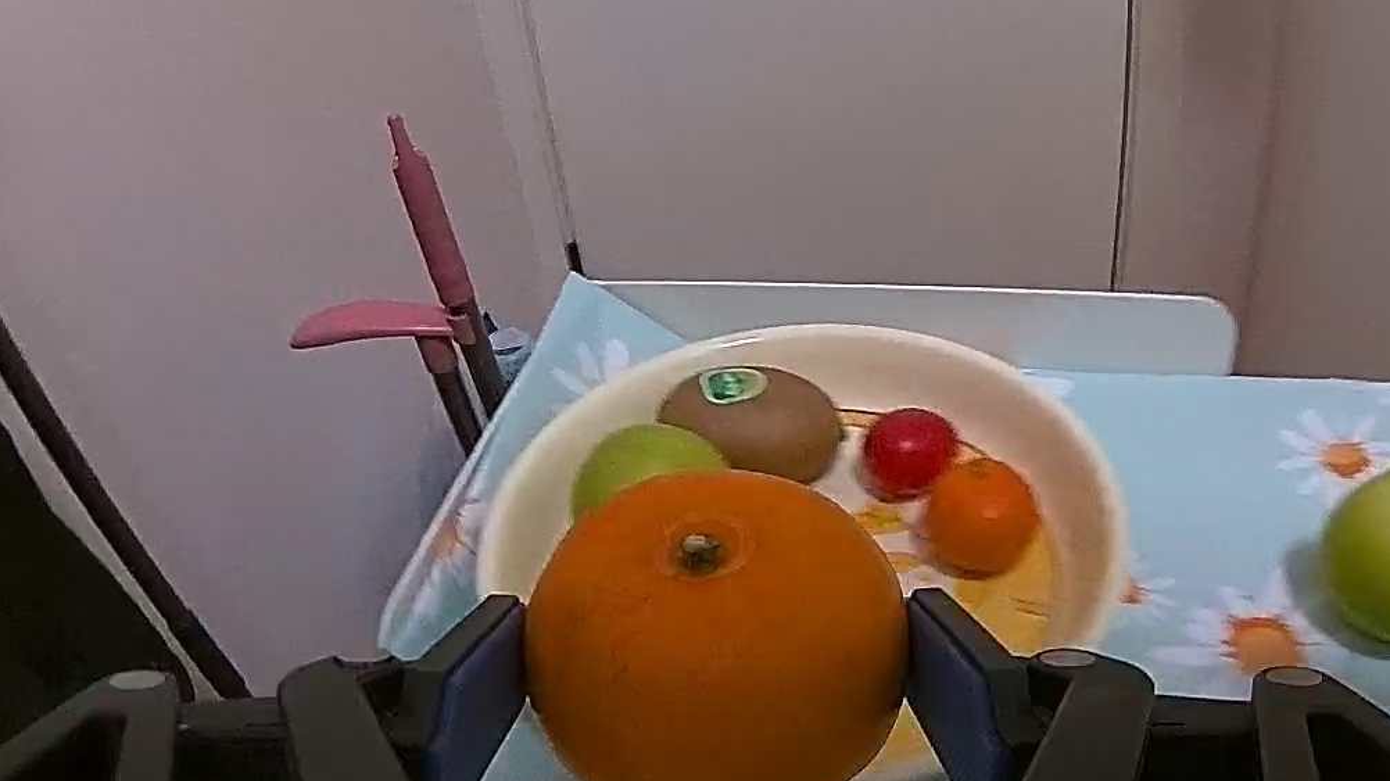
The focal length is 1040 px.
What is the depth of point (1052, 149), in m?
1.243
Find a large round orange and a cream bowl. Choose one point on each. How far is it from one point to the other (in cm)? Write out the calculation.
Large round orange: pixel (719, 648), depth ≈ 12.5 cm
Cream bowl: pixel (1079, 475), depth ≈ 31.9 cm
Offset in the image plane ≈ 11.6 cm
Depth offset = 31.9 − 12.5 = 19.4 cm
Straight-line distance = √(offset in the image plane² + depth offset²) = √(11.6² + 19.4²) = 22.6 cm
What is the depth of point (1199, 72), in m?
1.132
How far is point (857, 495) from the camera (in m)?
0.359
